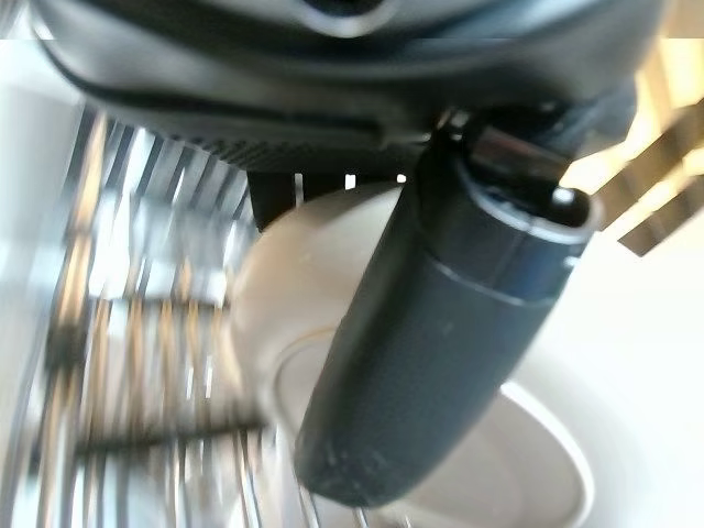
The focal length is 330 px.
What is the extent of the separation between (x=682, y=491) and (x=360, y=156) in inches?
6.19

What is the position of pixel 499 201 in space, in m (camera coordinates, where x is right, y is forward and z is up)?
(0.019, 0.047, 0.011)

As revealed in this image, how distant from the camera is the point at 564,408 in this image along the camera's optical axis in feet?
0.348

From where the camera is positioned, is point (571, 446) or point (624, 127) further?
point (571, 446)

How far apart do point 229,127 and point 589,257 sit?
0.103 meters

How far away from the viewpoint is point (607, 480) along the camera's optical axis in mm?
115

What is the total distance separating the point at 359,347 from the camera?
6.1 cm

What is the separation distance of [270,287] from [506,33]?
3.81 inches

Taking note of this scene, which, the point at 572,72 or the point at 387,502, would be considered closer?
the point at 572,72

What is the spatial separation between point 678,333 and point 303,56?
0.462ft

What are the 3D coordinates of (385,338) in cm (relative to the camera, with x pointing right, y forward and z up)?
(0.3, 5.8, -1.0)

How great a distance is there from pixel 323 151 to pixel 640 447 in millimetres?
138

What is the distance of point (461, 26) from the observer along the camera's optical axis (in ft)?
0.129

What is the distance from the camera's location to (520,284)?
51 mm

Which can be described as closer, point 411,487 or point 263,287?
point 411,487

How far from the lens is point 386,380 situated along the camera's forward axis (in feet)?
0.201

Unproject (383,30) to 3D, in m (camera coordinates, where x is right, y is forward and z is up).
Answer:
(0.002, 0.040, 0.030)

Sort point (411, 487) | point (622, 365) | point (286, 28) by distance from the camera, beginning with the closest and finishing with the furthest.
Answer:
point (286, 28), point (411, 487), point (622, 365)

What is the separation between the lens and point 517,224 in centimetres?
4.6

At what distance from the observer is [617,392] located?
10.8cm

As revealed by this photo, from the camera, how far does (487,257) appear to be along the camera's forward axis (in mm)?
49

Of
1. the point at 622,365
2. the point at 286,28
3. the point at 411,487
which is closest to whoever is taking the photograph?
the point at 286,28
